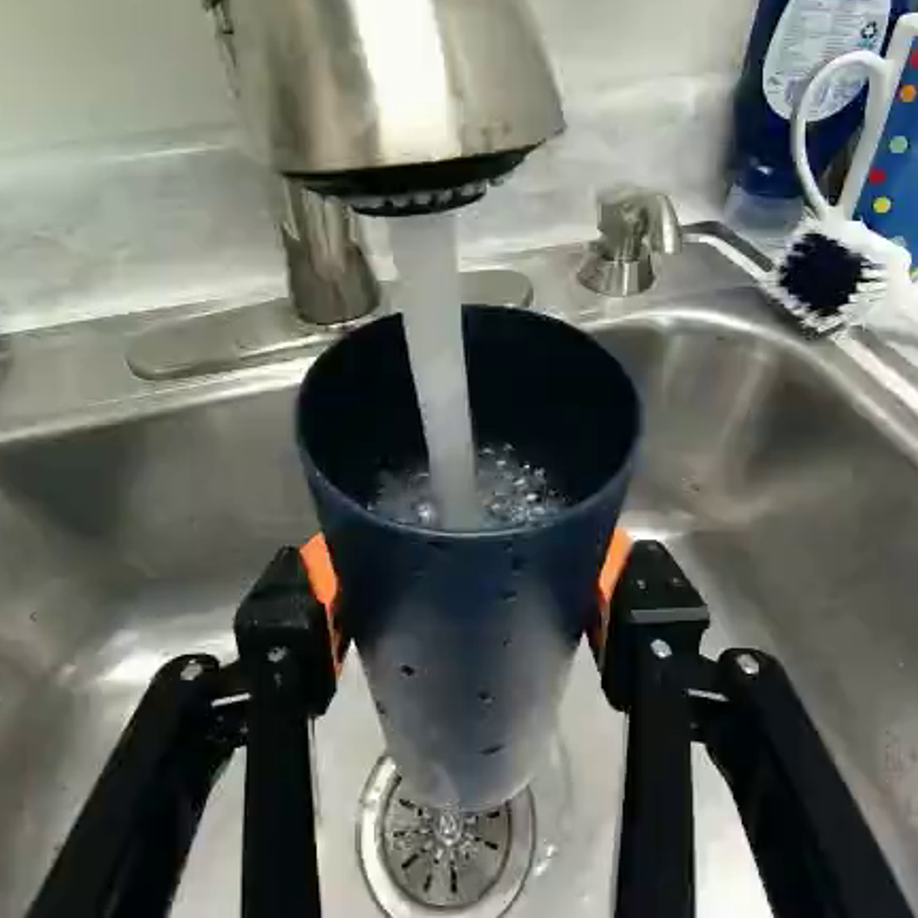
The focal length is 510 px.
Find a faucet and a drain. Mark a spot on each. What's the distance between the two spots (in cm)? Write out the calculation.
Faucet: at (389, 69), depth ≈ 7.0 cm
Drain: at (432, 859), depth ≈ 31.3 cm
Gap in the image plane ≈ 32.0 cm
Depth gap = 31.3 - 7.0 = 24.3 cm
Distance = √(gap in the image plane² + depth gap²) = √(32.0² + 24.3²) = 40.2 cm
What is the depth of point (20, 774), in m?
0.30
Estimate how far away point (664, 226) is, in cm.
26.6
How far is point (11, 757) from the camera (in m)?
0.30
